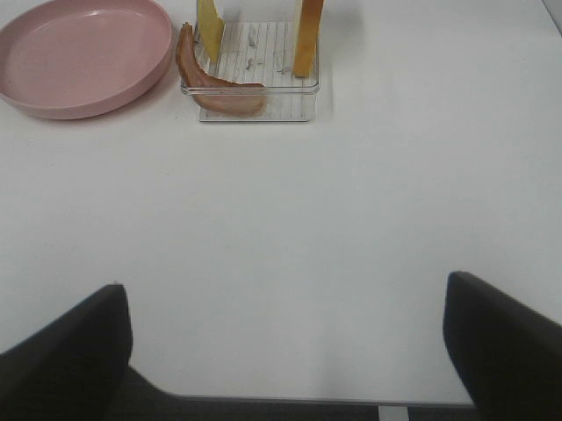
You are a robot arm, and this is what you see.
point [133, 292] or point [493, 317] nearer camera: Point [493, 317]
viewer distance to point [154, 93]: 46.5 cm
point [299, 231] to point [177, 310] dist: 11.4 cm
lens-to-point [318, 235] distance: 36.0 cm
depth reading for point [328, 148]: 41.2 cm
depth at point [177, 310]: 33.0 cm
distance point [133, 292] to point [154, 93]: 22.3 cm
